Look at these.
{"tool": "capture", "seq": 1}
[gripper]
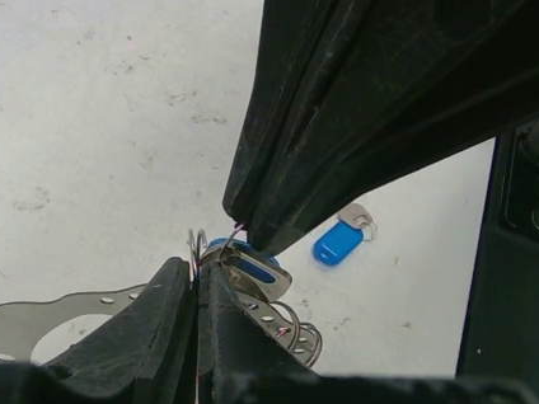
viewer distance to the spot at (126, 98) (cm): 44.3
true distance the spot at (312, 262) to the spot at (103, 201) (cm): 15.3
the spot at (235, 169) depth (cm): 12.9
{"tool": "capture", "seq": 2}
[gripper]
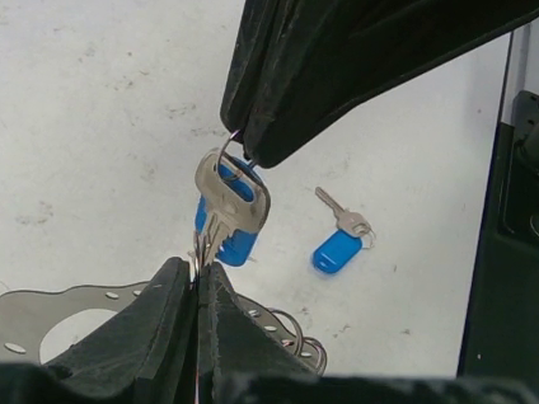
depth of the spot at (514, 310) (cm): 41.6
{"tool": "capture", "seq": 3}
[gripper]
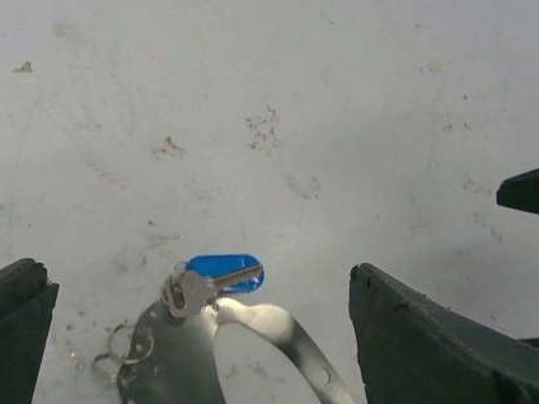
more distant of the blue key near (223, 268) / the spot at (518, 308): spot at (518, 308)
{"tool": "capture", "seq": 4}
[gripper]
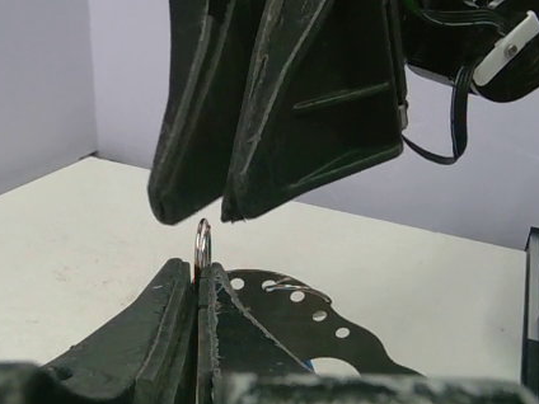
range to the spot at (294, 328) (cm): 53.8
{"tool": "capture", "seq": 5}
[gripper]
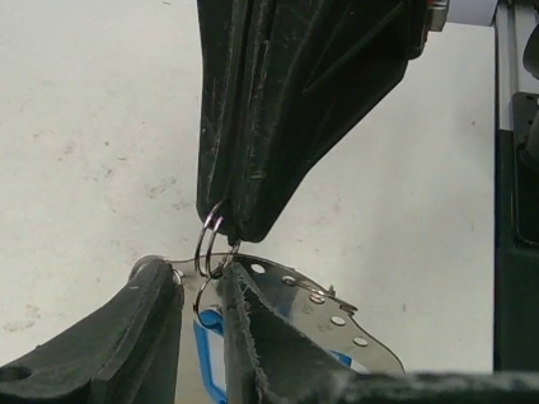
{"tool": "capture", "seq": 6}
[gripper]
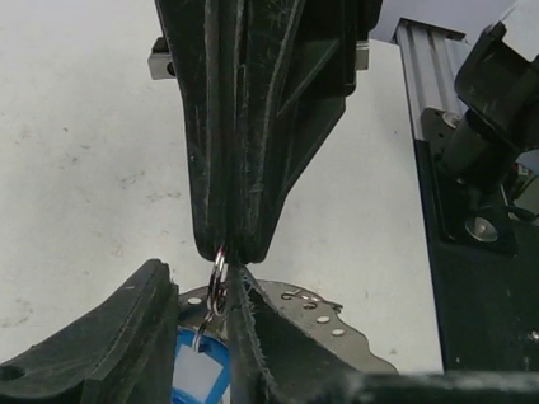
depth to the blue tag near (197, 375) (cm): 16.1
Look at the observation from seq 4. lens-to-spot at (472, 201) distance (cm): 79.5
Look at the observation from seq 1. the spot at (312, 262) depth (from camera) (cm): 39.3
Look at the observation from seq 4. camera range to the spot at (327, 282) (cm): 62.4
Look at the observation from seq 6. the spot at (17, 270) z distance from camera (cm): 37.6
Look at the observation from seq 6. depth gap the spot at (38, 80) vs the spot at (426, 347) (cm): 10.3
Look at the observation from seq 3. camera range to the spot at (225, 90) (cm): 36.6
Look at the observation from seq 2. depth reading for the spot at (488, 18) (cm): 13.2
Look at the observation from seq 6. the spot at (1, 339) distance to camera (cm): 33.9
